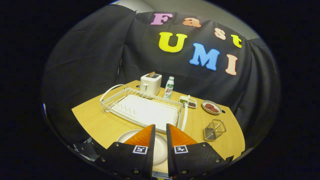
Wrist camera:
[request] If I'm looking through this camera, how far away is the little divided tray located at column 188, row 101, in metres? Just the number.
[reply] 0.672
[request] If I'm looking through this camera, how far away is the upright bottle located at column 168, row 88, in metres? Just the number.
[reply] 0.593
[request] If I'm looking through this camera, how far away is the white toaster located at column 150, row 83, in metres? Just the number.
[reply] 0.545
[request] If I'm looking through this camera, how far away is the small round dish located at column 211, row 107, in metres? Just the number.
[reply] 0.610
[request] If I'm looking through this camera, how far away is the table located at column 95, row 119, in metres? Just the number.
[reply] 0.307
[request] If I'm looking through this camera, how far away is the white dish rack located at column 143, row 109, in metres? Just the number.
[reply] 0.478
